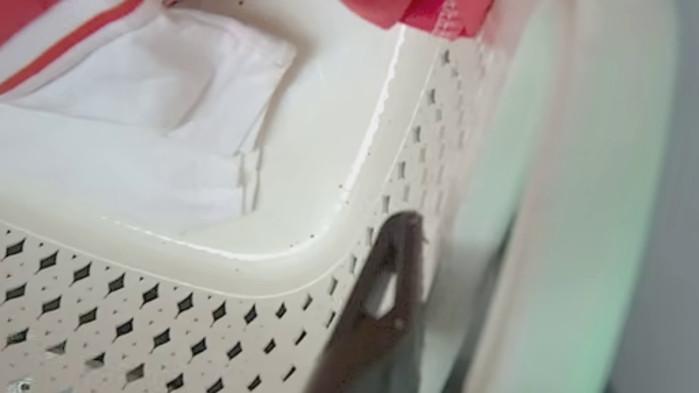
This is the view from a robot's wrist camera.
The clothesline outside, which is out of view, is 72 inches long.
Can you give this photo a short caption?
Clothes in a white perforated basket
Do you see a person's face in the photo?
No, there is no face in view.
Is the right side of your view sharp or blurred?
The right side is blurred, with the pale curved shape there looking smeared.
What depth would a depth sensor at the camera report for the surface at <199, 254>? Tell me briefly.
266 millimetres.
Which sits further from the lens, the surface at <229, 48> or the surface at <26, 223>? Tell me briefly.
It's the surface at <26, 223>.
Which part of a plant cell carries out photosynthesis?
The chloroplast
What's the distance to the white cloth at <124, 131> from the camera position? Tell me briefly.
Approximately 242 millimetres.
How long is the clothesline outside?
The clothesline outside is 72 inches long.
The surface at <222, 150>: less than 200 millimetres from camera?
no
